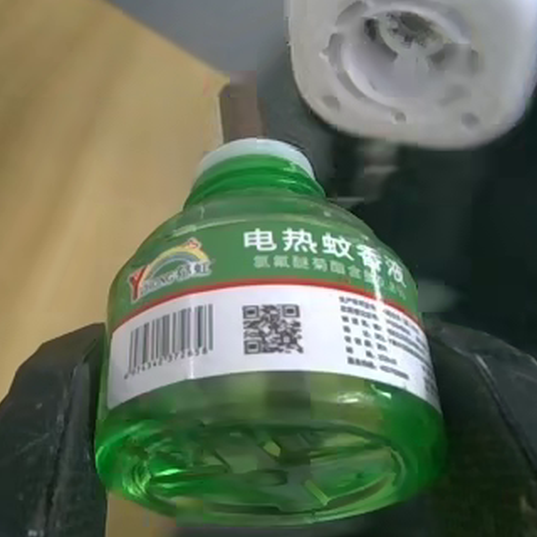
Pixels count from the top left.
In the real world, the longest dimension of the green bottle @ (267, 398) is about 55 millimeters.
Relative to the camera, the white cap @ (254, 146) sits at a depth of 100 millimeters.
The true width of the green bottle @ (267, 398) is 38 millimeters.
